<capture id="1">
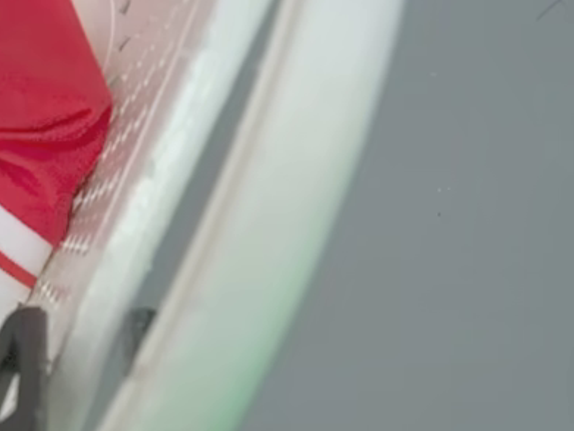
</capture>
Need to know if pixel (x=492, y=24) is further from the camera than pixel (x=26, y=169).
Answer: Yes
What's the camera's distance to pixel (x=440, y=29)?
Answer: 48.6 centimetres from the camera.
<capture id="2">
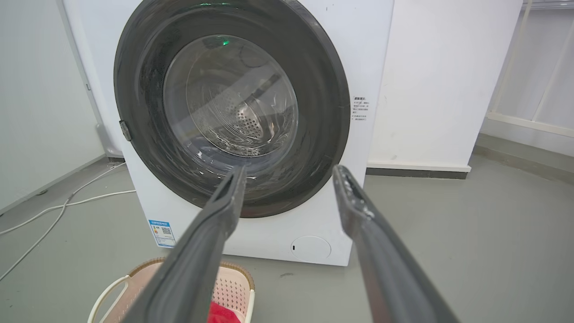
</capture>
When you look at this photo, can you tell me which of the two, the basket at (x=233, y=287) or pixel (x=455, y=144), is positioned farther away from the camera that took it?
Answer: Pixel (x=455, y=144) is more distant.
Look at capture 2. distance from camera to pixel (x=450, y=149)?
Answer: About 103.6 centimetres from the camera.
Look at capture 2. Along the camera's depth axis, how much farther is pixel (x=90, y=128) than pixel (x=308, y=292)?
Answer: Something like 56.5 centimetres.
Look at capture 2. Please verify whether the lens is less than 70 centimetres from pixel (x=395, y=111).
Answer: No
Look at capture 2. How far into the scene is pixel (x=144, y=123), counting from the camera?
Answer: It's about 48.5 centimetres away.
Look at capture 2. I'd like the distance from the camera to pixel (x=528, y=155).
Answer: Around 116.2 centimetres.
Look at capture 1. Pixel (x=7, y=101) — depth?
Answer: Roughly 16.4 centimetres from the viewpoint.
